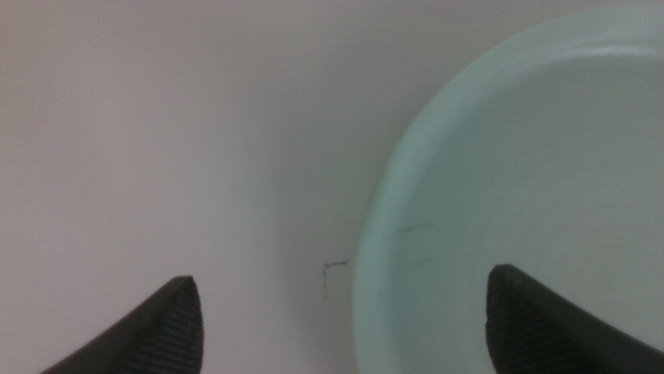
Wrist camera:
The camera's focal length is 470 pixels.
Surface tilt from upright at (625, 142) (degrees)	80°
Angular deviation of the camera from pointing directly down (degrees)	4°
